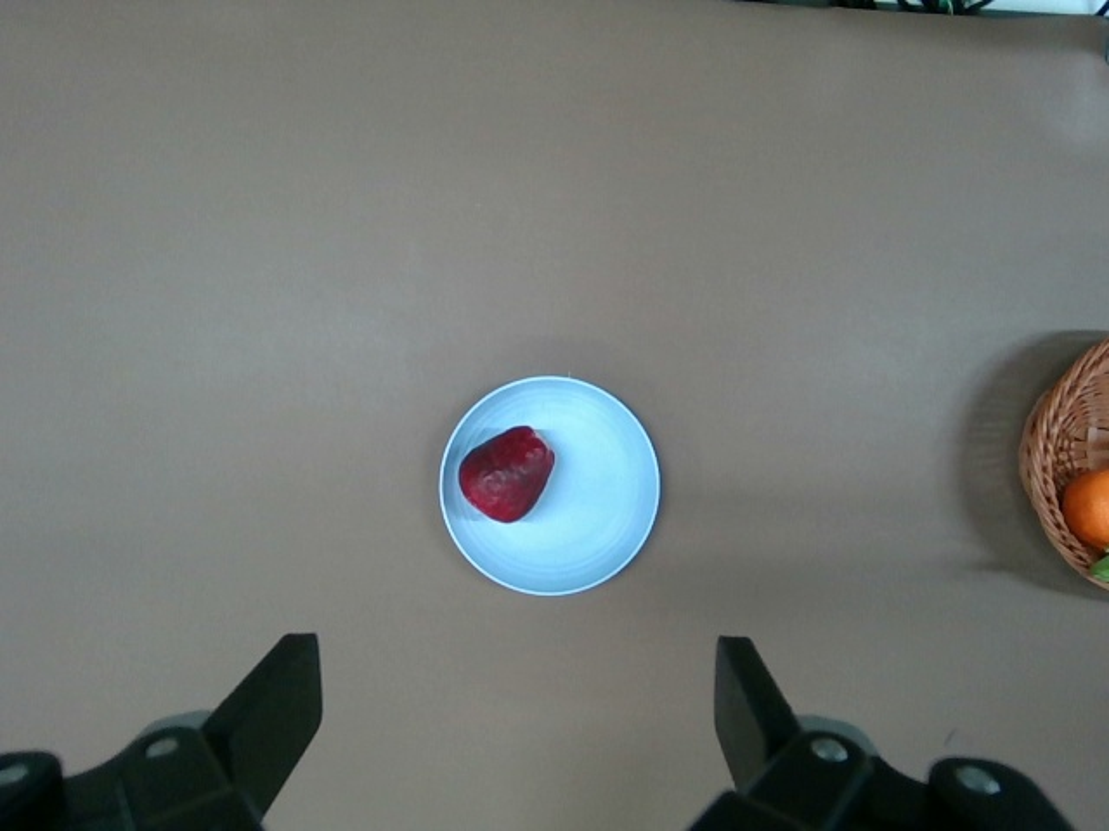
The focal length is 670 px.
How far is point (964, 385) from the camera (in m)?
0.632
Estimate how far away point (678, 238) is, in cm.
62.7
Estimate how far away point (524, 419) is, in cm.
61.9
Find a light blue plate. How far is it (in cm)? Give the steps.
Position in the image: (591, 520)
Endpoints: (441, 486), (659, 486)
Size in pixels = 659 - 441 = 218 px
True size ≈ 19.8 cm
Distance = focal length × true size / size in pixels = 670 × 19.8 / 218 = 60.9 cm
